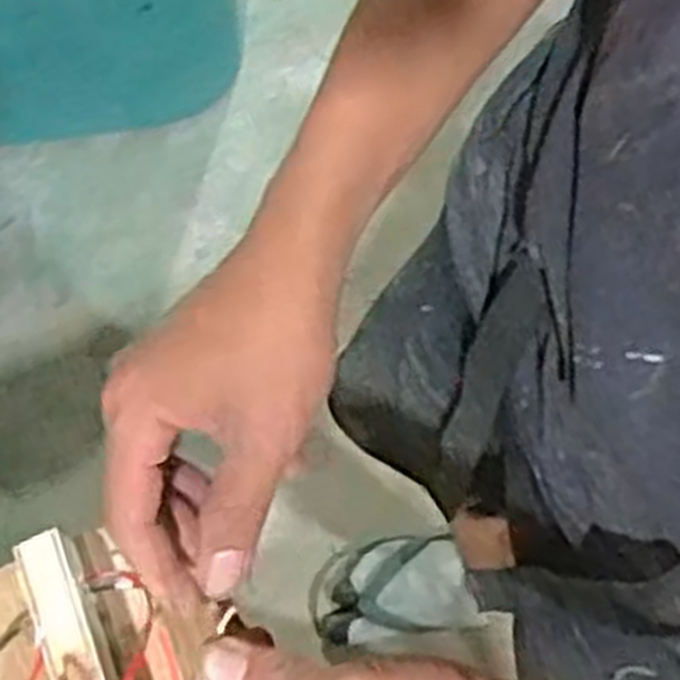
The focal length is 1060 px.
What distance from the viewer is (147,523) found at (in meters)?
0.39

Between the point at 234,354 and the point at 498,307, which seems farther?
the point at 498,307

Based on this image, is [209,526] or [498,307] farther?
[498,307]

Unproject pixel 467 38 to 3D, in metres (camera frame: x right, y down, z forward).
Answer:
(0.047, -0.112, 0.383)

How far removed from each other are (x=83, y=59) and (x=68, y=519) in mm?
572

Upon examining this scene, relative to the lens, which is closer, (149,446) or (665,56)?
(665,56)

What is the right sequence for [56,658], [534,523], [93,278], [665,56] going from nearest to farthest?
1. [665,56]
2. [56,658]
3. [534,523]
4. [93,278]

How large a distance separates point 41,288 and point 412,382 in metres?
0.97

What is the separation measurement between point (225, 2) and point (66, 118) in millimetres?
290

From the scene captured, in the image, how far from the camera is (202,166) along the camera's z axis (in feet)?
5.07

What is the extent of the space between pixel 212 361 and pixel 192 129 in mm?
1237

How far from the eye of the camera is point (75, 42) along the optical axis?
1.28 metres

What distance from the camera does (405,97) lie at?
15.02 inches

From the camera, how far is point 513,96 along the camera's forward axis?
455mm

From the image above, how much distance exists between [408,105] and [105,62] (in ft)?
3.45

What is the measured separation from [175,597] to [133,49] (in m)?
1.07

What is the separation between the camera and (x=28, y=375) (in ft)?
4.62

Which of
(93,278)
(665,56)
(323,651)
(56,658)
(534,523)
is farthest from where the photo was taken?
(93,278)

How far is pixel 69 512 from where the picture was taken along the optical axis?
1.34m

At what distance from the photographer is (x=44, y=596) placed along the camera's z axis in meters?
0.43

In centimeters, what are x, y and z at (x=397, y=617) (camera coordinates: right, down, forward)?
(6.6, 31.6, 130.3)

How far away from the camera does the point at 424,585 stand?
1305mm

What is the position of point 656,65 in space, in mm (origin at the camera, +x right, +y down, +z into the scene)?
(96, -83, 314)
